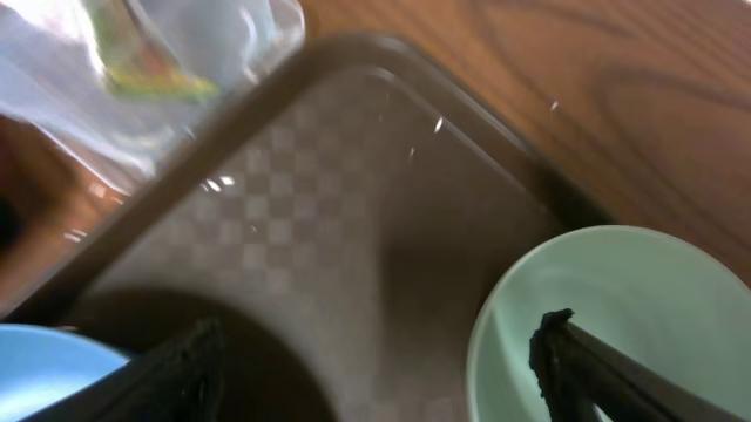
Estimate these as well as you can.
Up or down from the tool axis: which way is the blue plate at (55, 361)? down
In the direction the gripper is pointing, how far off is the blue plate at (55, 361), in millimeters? 44
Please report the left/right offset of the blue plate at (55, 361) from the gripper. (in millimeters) left: 133
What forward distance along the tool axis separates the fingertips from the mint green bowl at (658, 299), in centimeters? 6.9
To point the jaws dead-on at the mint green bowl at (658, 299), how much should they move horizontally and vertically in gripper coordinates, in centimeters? right: 13.1; down: 3.8
